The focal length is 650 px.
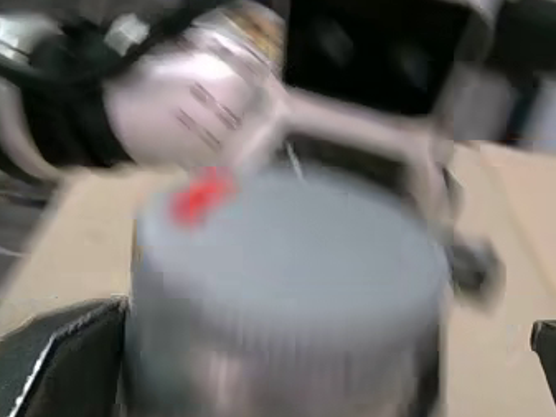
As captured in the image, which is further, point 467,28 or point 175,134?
point 175,134

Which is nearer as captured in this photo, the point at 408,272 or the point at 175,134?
the point at 408,272

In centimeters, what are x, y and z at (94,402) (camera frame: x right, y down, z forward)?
(-2.5, 2.6, 8.6)

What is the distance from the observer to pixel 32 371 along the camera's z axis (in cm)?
6.8

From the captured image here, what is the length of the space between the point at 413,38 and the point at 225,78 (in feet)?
0.369

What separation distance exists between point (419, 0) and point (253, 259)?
2.62 inches

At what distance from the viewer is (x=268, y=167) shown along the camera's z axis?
16.2cm

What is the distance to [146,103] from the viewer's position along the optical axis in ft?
0.819

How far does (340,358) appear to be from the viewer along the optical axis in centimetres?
7.9

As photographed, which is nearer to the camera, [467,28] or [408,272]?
[408,272]

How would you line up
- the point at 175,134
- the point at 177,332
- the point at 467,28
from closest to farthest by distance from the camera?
the point at 177,332 < the point at 467,28 < the point at 175,134

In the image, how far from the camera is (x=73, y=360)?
0.243ft

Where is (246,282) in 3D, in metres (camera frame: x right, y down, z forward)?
(-0.004, 0.010, 0.084)

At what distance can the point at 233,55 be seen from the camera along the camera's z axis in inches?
9.23

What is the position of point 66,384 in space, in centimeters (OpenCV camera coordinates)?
(-2.4, 2.0, 7.2)

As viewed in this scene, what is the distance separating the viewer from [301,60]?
5.75 inches

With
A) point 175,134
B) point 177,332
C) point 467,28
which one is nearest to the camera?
point 177,332

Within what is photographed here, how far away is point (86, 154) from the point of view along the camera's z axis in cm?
27.4

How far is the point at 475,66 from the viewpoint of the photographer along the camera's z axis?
143 millimetres

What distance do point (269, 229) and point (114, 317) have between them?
25 mm

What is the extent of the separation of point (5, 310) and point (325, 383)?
344 millimetres

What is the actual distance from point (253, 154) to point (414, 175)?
1.57 inches

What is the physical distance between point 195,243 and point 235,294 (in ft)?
0.036
